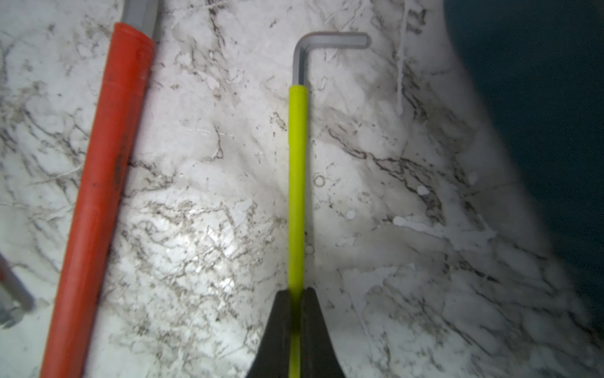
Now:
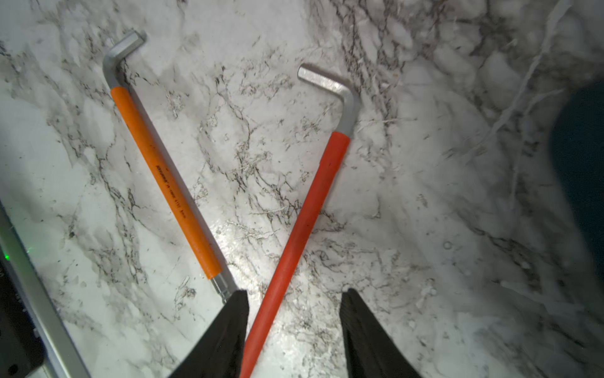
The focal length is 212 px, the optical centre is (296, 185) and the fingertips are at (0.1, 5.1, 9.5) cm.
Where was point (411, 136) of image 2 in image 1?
[250, 25]
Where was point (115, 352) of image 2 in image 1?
out of view
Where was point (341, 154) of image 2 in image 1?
[140, 63]
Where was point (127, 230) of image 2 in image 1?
out of view
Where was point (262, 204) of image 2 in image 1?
[46, 167]
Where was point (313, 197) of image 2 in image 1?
[102, 138]
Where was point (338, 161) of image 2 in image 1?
[135, 74]
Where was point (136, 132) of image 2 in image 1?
out of view
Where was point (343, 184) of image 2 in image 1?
[162, 115]
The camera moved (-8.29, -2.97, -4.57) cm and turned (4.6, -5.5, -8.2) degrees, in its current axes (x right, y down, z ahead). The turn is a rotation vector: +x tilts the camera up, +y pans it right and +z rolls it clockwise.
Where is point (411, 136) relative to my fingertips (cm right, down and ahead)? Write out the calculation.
In image 1: (250, 25)
Lens distortion: small
With the camera's turn undone = (250, 25) rotated by (-4.6, 5.5, 8.2) degrees = (293, 49)
Parallax in x = 293 - 411 = -118 px
Pixels from centre = 293 - 296 = -3 px
Depth = (focal length * move right - pixels from centre * move ahead) / parallax = (212 * (-8.29) - (-3) * (-4.57)) / (-118) = (-1757.48 - 13.71) / (-118) = -1771.19 / (-118) = 15.0 cm
Right of the camera ~ 8.2 cm
Down from the camera ~ -3.2 cm
From the fingertips = (right, down, depth) - fingertips = (8.2, -3.2, 15.0) - (0.1, 5.1, 9.5) = (8.1, -8.3, 5.5) cm
If I closed now, would that point be between the fingertips? no
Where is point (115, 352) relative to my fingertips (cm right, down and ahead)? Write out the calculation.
In image 1: out of view, so can't triangulate
Depth ~ 16.8 cm
Right of the camera ~ -14.4 cm
Down from the camera ~ 12.4 cm
From the fingertips = (right, down, depth) - fingertips = (-14.4, 12.4, 16.8) - (0.1, 5.1, 9.5) = (-14.5, 7.3, 7.3) cm
If I closed now, would that point be between the fingertips? no
